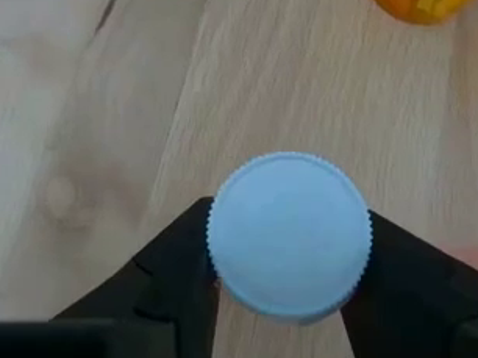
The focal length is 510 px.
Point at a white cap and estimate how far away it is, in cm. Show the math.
Location: (291, 229)
Edge pixels: (289, 153), (289, 319)
Span in the image = 319 - 153 = 166 px
True span ~ 2.7 cm
Distance = focal length * true span / span in the image = 510 * 2.7 / 166 = 8.3 cm
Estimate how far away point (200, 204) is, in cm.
10.1
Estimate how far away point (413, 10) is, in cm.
17.0
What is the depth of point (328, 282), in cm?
8.0
